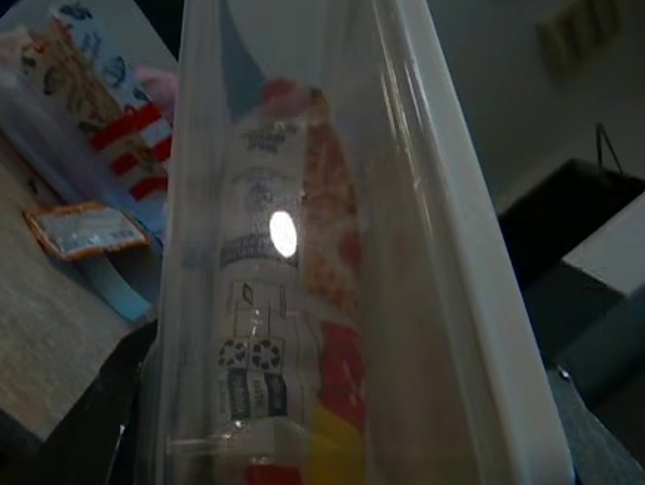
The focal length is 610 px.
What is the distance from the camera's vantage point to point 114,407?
0.077 meters

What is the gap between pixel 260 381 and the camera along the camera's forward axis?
8.1 cm

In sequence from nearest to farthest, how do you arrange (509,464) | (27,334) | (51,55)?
(509,464), (27,334), (51,55)

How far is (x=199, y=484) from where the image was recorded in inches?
2.83

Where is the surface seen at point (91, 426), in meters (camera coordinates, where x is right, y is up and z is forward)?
(-0.029, -0.023, 0.074)

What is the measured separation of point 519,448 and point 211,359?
4.1cm

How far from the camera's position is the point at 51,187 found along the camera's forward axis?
0.536 metres

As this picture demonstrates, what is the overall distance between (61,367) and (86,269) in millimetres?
183

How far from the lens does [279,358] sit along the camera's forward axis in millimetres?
84

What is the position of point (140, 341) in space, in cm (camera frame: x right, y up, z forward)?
(-2.8, -1.5, 9.1)

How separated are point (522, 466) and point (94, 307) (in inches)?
16.94

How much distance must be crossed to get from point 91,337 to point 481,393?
0.368 m

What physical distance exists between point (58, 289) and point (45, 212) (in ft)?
0.335

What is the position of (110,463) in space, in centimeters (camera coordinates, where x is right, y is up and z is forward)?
(-2.5, -2.6, 6.9)

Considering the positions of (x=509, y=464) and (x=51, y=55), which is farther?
(x=51, y=55)

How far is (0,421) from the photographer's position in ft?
0.755

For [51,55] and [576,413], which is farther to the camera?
[51,55]

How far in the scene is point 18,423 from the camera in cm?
23.4

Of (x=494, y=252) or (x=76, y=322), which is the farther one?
(x=76, y=322)

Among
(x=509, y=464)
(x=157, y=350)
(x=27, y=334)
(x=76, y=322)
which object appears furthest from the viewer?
(x=76, y=322)

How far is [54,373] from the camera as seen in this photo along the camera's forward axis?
0.969 ft

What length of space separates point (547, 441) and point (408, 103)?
2.02 inches

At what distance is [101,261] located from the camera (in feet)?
1.575
